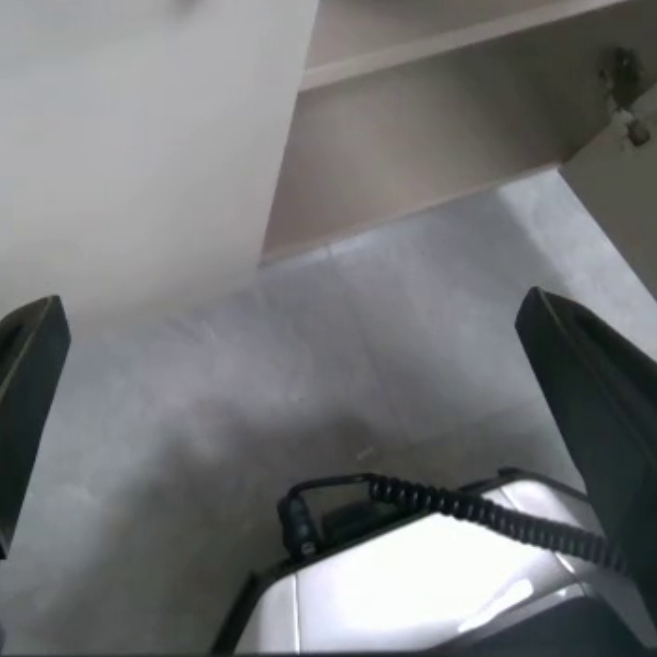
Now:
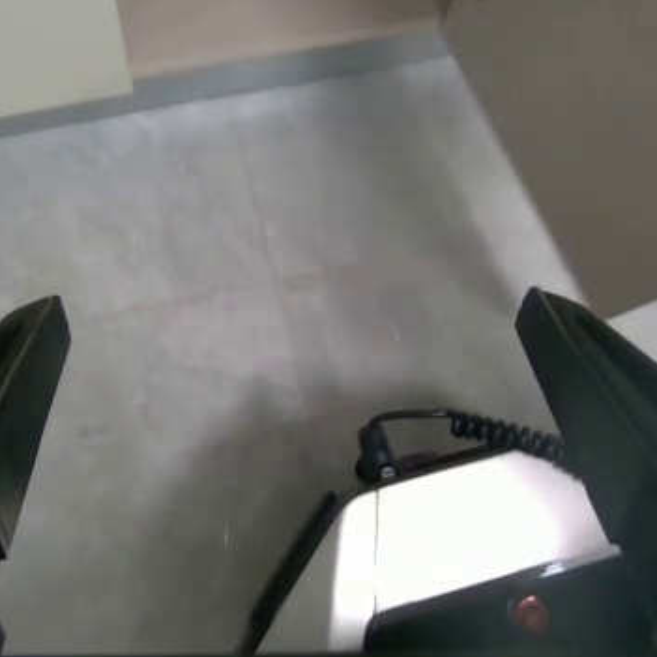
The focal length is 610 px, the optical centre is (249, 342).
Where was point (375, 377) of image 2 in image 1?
hidden
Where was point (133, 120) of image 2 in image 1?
hidden
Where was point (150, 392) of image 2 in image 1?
hidden
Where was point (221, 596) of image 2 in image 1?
out of view
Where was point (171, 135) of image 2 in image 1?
[278, 294]
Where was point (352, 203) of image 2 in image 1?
[480, 346]
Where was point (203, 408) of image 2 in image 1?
hidden
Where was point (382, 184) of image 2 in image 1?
[508, 320]
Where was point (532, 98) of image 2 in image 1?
out of view
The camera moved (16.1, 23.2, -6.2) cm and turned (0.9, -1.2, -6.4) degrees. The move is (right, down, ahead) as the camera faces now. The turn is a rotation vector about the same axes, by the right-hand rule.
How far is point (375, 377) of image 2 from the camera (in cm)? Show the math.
Same point in image 1: hidden, so can't triangulate
Depth ≈ 74.7 cm
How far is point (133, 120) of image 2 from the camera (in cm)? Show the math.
Same point in image 1: hidden, so can't triangulate
Depth ≈ 80.9 cm
